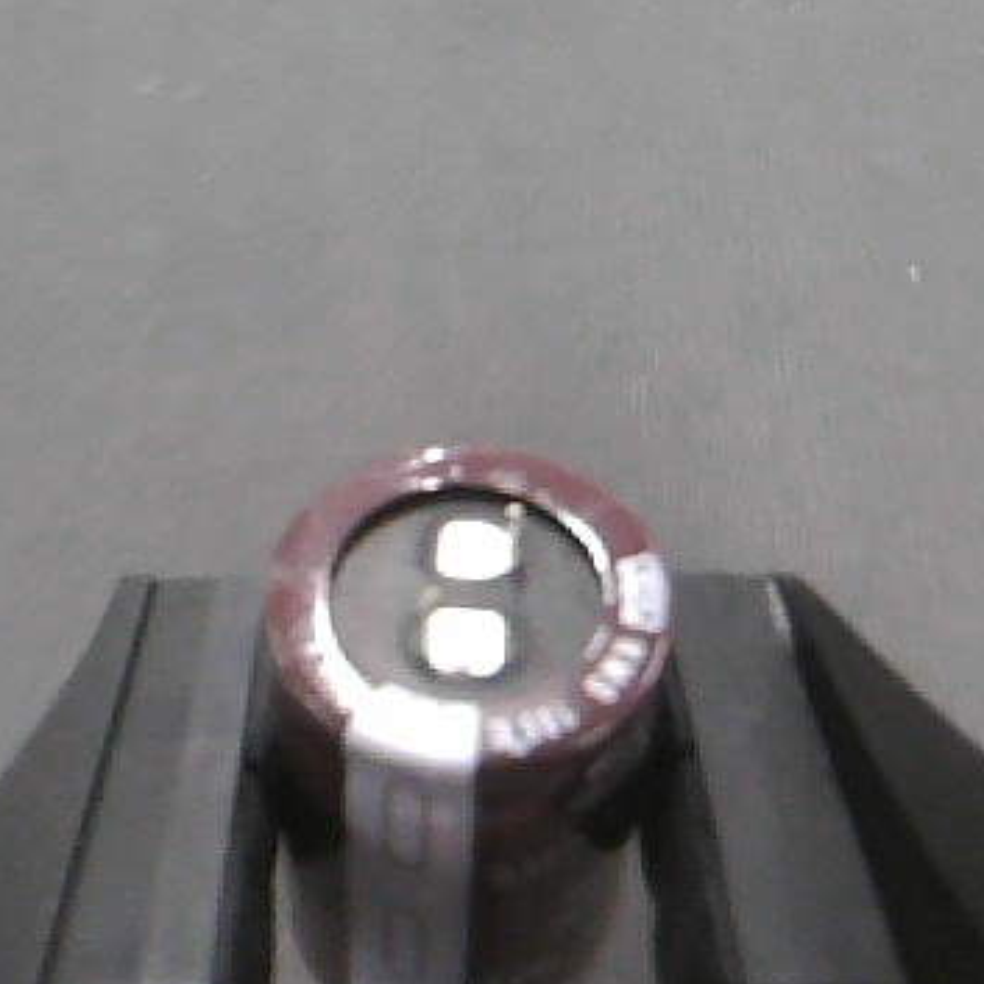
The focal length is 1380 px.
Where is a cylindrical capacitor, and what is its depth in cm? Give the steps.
Location: (469, 606)
Endpoints: (274, 731), (650, 731)
Size in pixels = 650 - 274 = 376 px
True size: about 2.6 cm
Distance from the camera = focal length * true size / size in pixels = 1380 * 2.6 / 376 = 9.5 cm
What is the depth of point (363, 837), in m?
0.098
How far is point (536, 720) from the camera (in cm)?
9.3
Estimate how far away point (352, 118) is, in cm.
47.7
